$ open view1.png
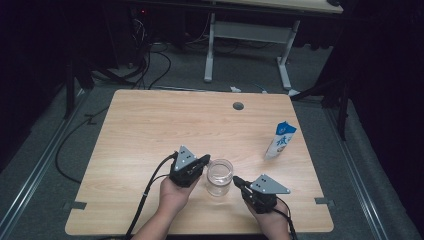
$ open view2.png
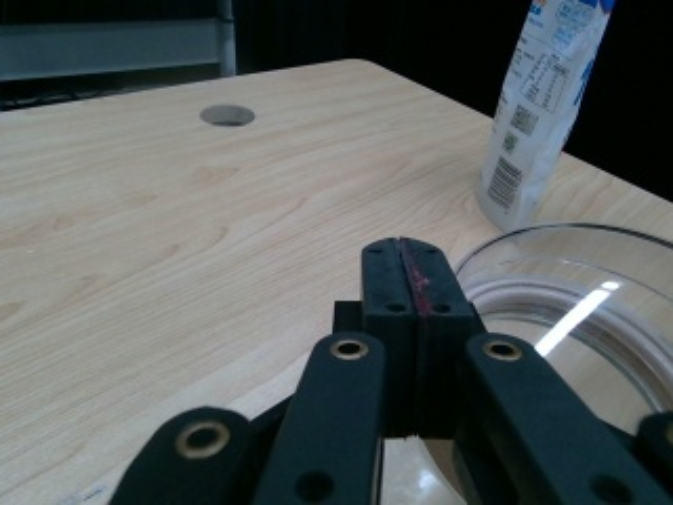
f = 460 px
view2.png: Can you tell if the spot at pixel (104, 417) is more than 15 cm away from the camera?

Yes

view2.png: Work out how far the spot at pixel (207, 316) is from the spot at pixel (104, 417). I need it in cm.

6.7 cm

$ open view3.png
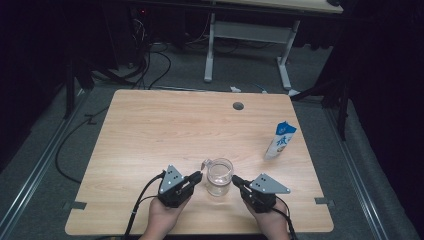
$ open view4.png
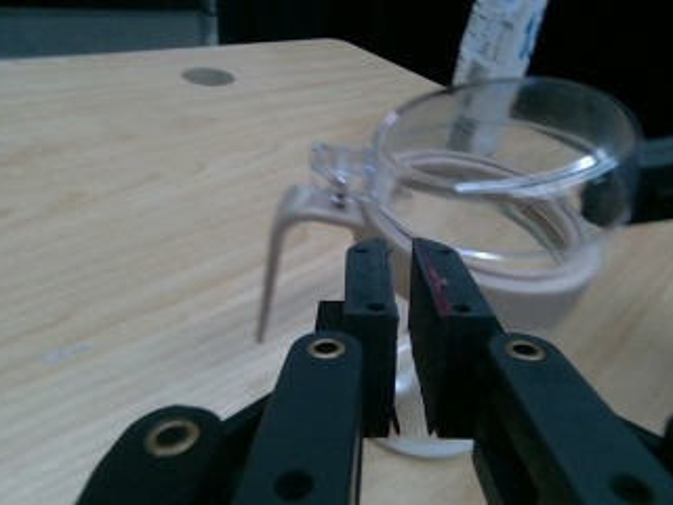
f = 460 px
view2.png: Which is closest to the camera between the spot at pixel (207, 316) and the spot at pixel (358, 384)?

The spot at pixel (358, 384)

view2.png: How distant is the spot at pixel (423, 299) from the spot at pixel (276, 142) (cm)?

33.9 cm

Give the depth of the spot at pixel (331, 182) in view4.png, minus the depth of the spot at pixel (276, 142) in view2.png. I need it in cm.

-26.2 cm

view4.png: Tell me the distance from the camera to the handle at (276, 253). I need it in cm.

16.0 cm

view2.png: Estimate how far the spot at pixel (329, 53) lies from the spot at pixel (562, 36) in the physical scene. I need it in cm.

129.8 cm

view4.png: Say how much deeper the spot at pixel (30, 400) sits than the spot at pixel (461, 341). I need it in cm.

10.4 cm

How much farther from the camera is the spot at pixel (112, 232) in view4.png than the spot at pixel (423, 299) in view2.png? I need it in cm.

17.1 cm

